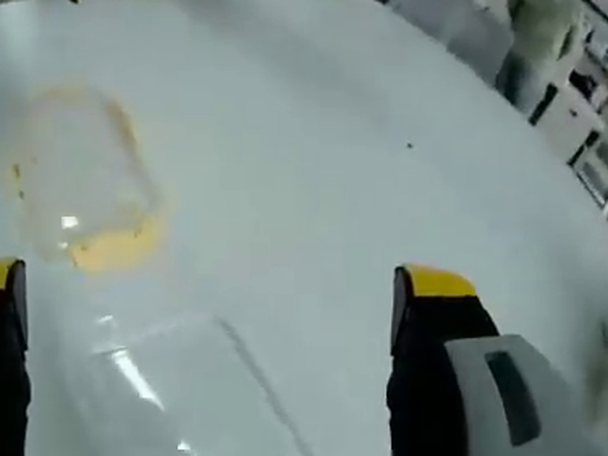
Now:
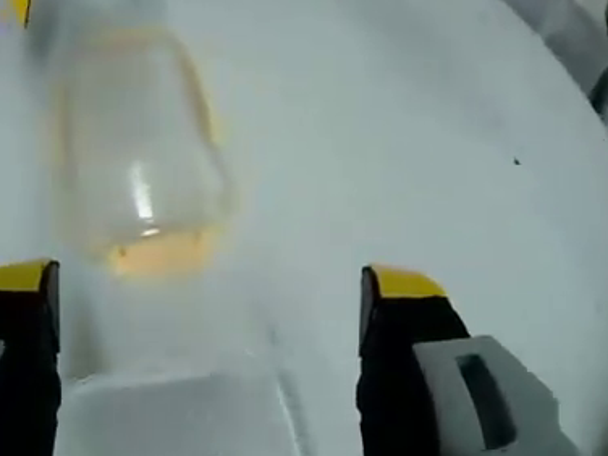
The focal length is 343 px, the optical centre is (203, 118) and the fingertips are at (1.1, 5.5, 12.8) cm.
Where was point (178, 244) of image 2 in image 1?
[122, 240]
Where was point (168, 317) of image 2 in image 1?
[124, 295]
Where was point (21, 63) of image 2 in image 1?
out of view
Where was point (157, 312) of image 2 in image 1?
[115, 292]
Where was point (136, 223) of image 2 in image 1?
[85, 227]
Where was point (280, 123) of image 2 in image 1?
[193, 143]
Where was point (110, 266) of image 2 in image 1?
[70, 261]
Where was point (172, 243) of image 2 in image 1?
[117, 240]
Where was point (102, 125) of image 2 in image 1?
[46, 157]
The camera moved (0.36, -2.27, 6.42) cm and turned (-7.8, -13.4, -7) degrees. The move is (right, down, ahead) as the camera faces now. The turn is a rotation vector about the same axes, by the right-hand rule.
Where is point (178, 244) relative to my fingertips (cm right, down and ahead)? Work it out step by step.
Match in image 1: (122, 240)
Lens distortion: small
Corrected for the turn = (122, 240) rotated by (7.8, 13.4, 7) degrees = (195, 181)
Disparity in y = 181 - 244 = -63 px
Pixels from centre = 181 - 118 = 63 px
Depth = (focal length * move down - pixels from centre * move ahead) / disparity = (343 * (-2.27) - 63 * 6.42) / (-63) = (-778.61 - 404.46) / (-63) = -1183.07 / (-63) = 18.8 cm
Right of the camera ≈ -1.5 cm
Down from the camera ≈ 7.2 cm
From the fingertips = (right, down, depth) - fingertips = (-1.5, 7.2, 18.8) - (1.1, 5.5, 12.8) = (-2.6, 1.7, 6.0) cm
Between the fingers? no
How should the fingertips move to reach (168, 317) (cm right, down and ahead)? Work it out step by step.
Match in image 1: (124, 295)
Lens distortion: large, but it has little effect on this depth
Corrected for the turn = (124, 295) rotated by (7.8, 13.4, 7) degrees = (191, 230)
Disparity in y = 230 - 317 = -87 px
Pixels from centre = 230 - 118 = 112 px
Depth = (focal length * move down - pixels from centre * move ahead) / disparity = (343 * (-2.27) - 112 * 6.42) / (-87) = (-778.61 - 719.04) / (-87) = -1497.65 / (-87) = 17.2 cm
Right of the camera ≈ -2.0 cm
Down from the camera ≈ 11.4 cm
From the fingertips = (right, down, depth) - fingertips = (-2.0, 11.4, 17.2) - (1.1, 5.5, 12.8) = (-3.1, 5.9, 4.4) cm
Between the fingers? no
